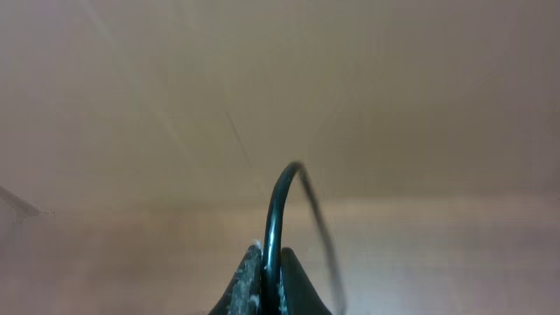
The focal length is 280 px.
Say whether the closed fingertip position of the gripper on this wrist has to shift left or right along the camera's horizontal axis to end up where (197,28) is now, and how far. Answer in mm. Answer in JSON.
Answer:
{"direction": "left", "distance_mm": 122}

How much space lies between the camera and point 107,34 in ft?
1.496

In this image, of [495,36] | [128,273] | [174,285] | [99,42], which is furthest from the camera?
[128,273]

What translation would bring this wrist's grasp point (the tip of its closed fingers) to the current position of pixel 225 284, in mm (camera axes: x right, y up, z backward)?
(-119, -259, -550)

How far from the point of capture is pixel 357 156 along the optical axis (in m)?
0.590

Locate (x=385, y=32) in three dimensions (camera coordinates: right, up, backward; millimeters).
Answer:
(154, 176, -403)

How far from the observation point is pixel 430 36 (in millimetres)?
399

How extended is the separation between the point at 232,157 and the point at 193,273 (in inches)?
11.84

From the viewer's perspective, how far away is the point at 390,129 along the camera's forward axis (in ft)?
1.735

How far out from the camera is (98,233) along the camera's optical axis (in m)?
0.855

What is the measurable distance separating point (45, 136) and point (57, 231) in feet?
1.338

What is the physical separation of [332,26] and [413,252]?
1.561ft

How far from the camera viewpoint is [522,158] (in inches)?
21.30

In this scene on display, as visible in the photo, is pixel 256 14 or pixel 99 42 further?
pixel 99 42

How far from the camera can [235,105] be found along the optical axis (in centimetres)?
53.1

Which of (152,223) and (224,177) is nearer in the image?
(224,177)

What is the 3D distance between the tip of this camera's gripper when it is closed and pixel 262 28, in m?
0.395

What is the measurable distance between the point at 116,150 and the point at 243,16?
0.465 meters

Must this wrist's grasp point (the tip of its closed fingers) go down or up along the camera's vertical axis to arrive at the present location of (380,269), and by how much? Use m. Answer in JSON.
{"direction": "down", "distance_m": 0.199}

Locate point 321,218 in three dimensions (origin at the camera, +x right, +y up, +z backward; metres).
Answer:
(0.108, -0.154, -0.699)

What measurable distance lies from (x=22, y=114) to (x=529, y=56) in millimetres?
948

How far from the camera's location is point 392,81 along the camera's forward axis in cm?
45.7

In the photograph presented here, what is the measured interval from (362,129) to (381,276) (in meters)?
0.300

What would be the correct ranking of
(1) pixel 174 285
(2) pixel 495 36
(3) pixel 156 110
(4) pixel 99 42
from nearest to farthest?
(2) pixel 495 36 < (4) pixel 99 42 < (3) pixel 156 110 < (1) pixel 174 285

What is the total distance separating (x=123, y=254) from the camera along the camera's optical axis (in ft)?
2.547

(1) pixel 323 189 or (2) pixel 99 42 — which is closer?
(2) pixel 99 42

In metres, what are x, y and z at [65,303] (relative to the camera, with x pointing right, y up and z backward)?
(-0.542, -0.376, -0.717)
